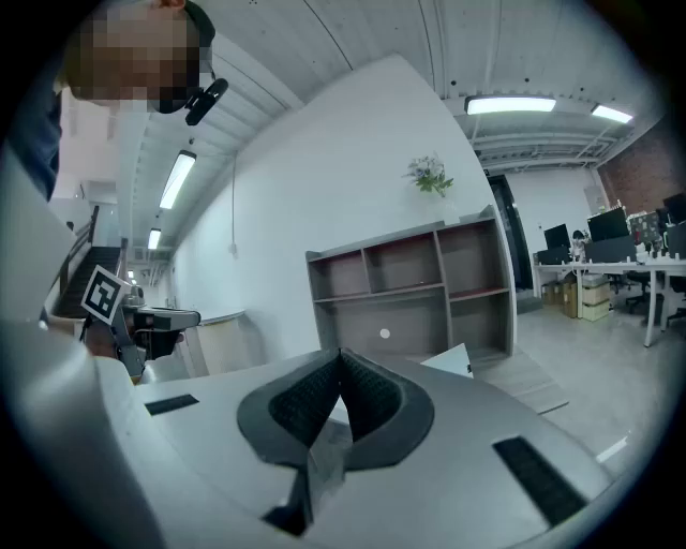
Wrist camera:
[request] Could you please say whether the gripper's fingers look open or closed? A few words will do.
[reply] Closed, with the tips together
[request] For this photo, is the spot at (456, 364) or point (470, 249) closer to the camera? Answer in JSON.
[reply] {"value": "spot at (456, 364)"}
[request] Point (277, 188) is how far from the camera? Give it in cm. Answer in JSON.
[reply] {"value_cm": 115.8}
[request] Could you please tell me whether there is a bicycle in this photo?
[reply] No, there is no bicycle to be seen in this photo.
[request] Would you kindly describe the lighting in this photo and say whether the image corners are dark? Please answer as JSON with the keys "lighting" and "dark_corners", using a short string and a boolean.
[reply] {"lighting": "indoor, with bright ceiling lights", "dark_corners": true}
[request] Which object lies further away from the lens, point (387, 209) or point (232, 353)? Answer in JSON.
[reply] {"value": "point (232, 353)"}
